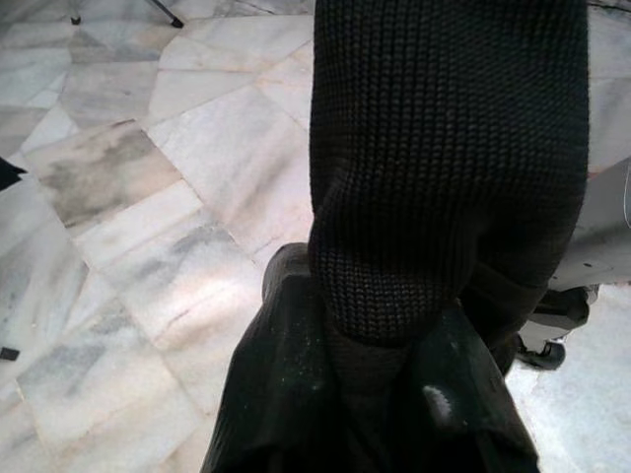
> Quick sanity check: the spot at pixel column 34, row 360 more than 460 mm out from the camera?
yes
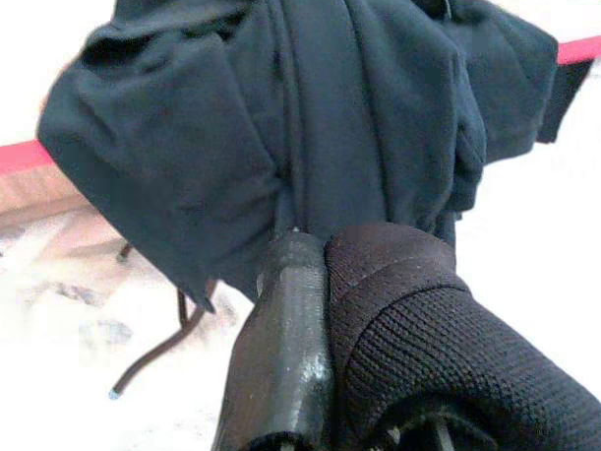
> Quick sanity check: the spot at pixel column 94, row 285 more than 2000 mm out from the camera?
no
